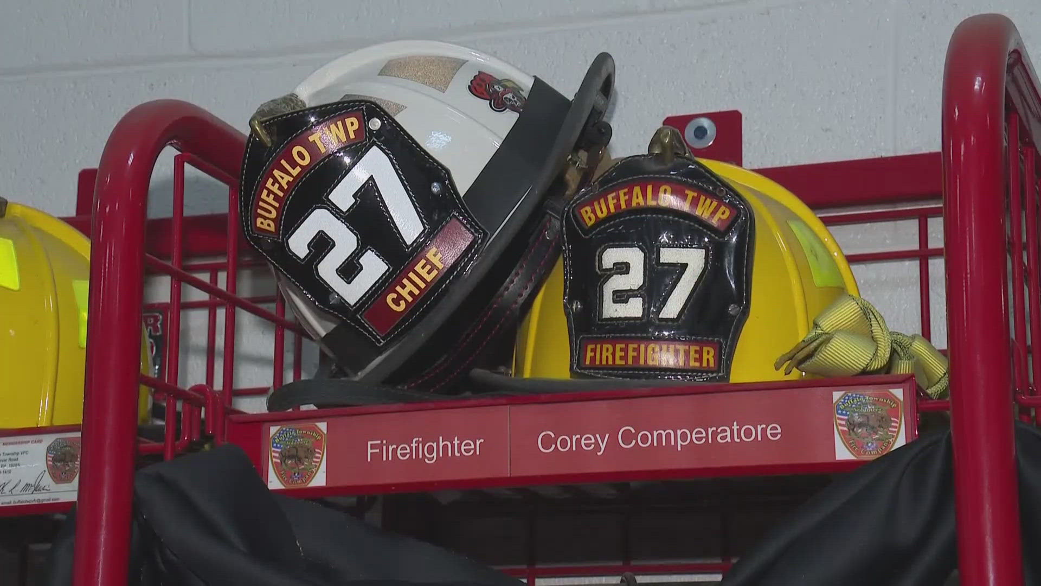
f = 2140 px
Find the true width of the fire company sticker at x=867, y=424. 5 cm
